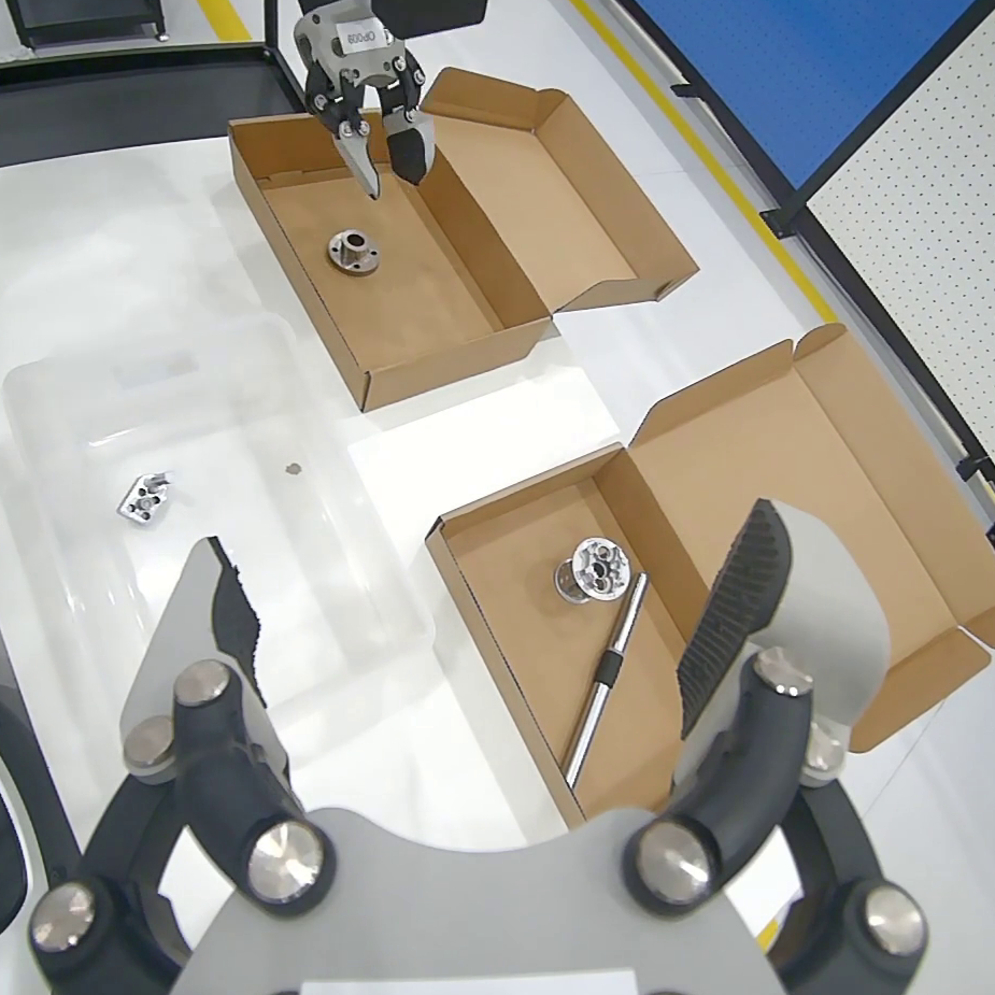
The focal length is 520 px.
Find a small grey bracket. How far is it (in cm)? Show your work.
Pixel: (144, 498)
Edge pixels: (131, 521), (162, 472)
Apparent size = sqrt((162 - 131)^2 + (521 - 472)^2) = 58 px
Physical size ≈ 4.4 cm
Distance from the camera = focal length * physical size / apparent size = 520 * 4.4 / 58 = 39.4 cm
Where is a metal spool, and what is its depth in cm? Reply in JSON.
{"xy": [591, 571], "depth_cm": 45.3}
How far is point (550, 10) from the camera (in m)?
1.591
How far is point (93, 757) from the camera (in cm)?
34.8
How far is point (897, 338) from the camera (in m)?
1.504
